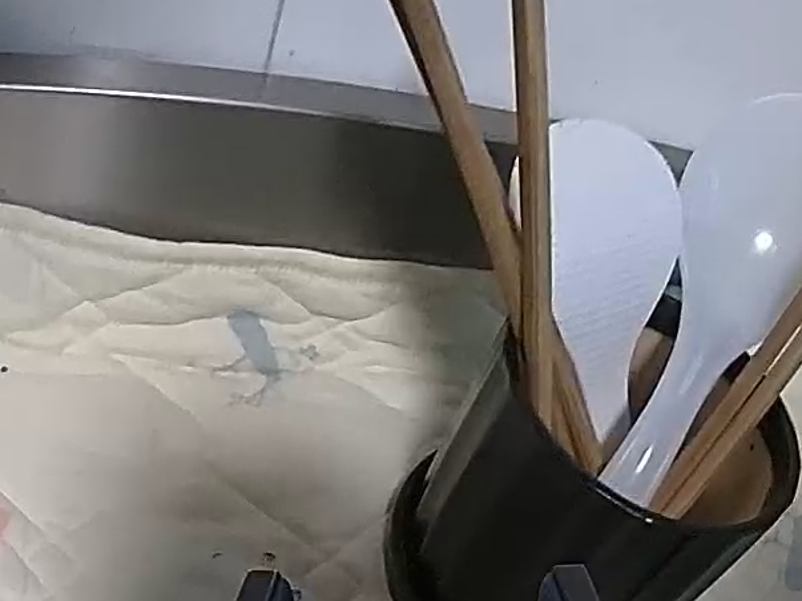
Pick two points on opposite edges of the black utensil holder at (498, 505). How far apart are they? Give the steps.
Real size ~ 9.1 cm
Edges: (455, 427), (700, 594)
Size in the image = sqrt((700 - 455)**2 + (594 - 427)**2) = 297 px
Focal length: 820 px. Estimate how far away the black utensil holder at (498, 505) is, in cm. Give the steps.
Depth = focal length * real size / size in the image = 820 * 9.1 / 297 = 25.1 cm
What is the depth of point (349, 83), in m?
0.307
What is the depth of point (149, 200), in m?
0.295
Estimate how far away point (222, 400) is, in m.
0.324
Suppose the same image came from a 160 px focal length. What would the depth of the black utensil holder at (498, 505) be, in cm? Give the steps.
Depth = focal length * real size / size in the image = 160 * 9.1 / 297 = 4.9 cm
